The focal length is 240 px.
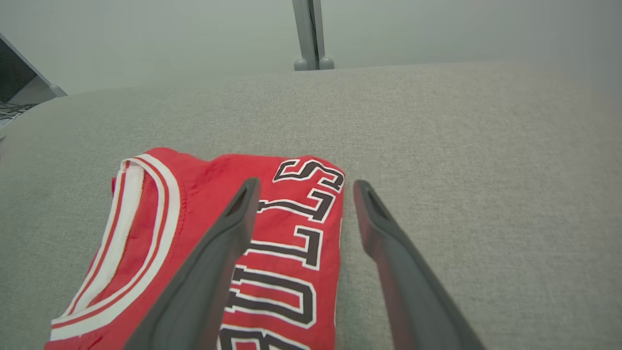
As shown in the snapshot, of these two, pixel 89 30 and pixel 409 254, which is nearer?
pixel 409 254

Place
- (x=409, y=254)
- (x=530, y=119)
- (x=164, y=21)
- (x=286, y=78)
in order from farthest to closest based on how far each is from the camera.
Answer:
(x=164, y=21)
(x=286, y=78)
(x=530, y=119)
(x=409, y=254)

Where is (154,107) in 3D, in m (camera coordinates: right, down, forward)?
(-0.242, -0.100, 0.366)

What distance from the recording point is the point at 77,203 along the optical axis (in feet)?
0.839

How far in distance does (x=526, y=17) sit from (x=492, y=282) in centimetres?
61.0

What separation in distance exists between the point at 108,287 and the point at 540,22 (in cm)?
82.6

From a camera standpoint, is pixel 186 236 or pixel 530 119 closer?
pixel 186 236

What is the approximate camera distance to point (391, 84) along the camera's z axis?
32.0 centimetres

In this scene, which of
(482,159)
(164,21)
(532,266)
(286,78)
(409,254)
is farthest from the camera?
(164,21)

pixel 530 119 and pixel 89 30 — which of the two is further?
pixel 89 30

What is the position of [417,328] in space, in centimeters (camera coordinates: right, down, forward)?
(2.6, 3.8, 5.6)

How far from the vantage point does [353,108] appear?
290 millimetres

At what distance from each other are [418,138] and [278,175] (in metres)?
0.152

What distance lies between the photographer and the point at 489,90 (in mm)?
286

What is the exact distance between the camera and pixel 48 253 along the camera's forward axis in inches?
8.86

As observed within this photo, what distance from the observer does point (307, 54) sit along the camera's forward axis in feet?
2.065

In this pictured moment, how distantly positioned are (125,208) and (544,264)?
0.337 m

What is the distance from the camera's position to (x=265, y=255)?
15.5 centimetres

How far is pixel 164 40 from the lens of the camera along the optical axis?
65.5 cm

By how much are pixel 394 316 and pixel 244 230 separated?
53mm

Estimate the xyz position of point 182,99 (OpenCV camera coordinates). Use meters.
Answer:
(-0.198, -0.112, 0.369)

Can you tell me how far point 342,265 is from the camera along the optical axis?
7.09 inches

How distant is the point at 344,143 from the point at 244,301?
0.173m
